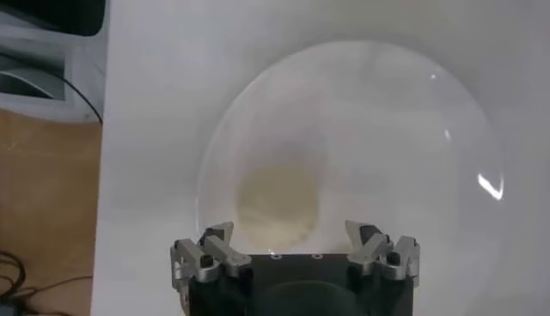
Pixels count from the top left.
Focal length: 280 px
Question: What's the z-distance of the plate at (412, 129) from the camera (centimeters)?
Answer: roughly 29.3 cm

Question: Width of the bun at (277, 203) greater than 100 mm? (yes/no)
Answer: no

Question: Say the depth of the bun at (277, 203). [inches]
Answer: roughly 10.4 in

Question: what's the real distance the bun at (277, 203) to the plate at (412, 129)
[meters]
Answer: roughly 0.161 m

